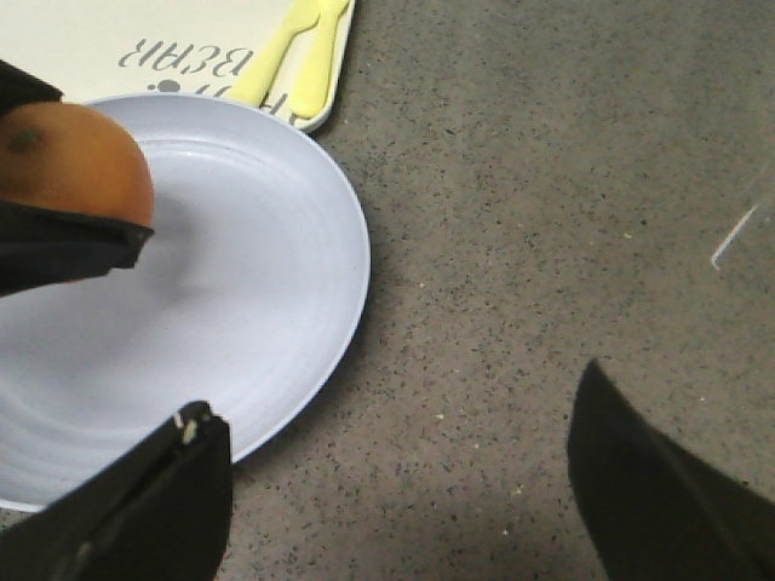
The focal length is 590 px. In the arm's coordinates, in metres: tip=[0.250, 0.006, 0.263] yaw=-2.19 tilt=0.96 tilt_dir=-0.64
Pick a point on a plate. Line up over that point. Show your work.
Plate: at (235, 314)
Spot straight below the gripper: (392, 569)
Offset right in the picture ~ -0.076 m
Offset up in the picture ~ 0.113 m
Picture right, in the arm's axes = (cos(yaw), sin(yaw)) = (cos(-2.19), sin(-2.19)) = (-0.580, -0.814)
Picture up, in the arm's axes = (-sin(yaw), cos(yaw)) = (0.814, -0.580)
Move = offset right * picture right + offset up * picture up = -0.076 * (-0.580, -0.814) + 0.113 * (0.814, -0.580) = (0.136, -0.004) m
Goal = tip + move = (0.250, 0.006) + (0.136, -0.004) = (0.386, 0.002) m
Length of the move = sqrt(0.136**2 + (-0.004)**2) = 0.136 m
Lined up to begin with (within 0.02 m)? 0.136 >= 0.02, so no
